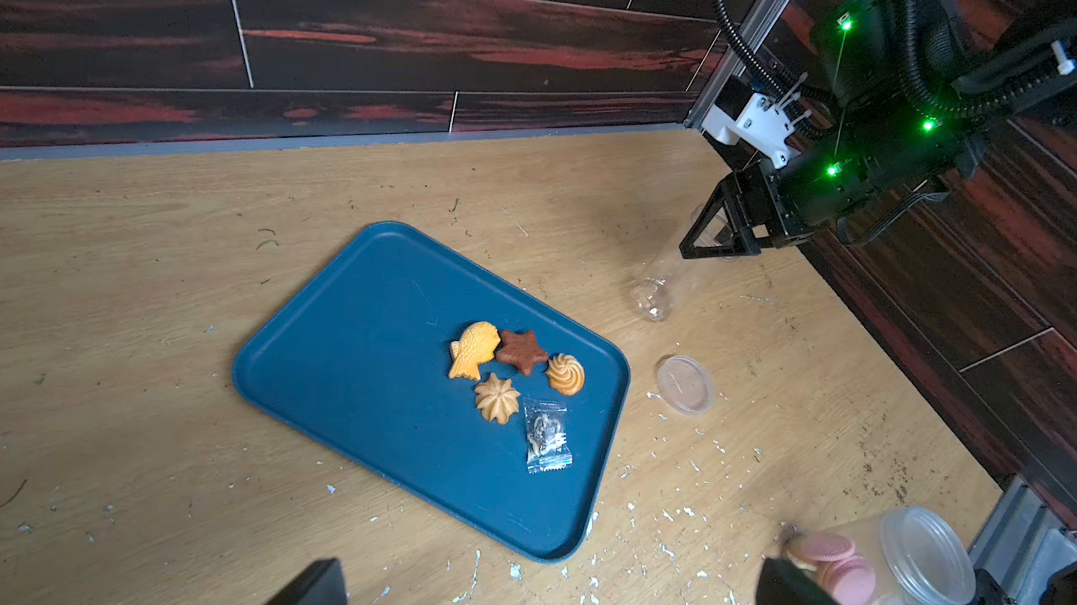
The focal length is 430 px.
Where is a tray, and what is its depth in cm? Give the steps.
Position in the image: (365, 349)
Edges: (295, 295), (604, 468)
Size in pixels = sqrt((604 - 295)^2 + (468 - 295)^2) = 354 px
True size ≈ 31.5 cm
Depth = focal length * true size / size in pixels = 430 * 31.5 / 354 = 38.3 cm
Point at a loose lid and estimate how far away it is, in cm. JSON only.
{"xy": [685, 384], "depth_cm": 48.8}
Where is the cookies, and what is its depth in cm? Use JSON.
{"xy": [522, 351], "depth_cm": 41.6}
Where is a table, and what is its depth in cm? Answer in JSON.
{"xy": [112, 349], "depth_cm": 32.0}
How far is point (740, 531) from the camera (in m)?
0.417
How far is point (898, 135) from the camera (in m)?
0.283
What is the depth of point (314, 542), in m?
0.300
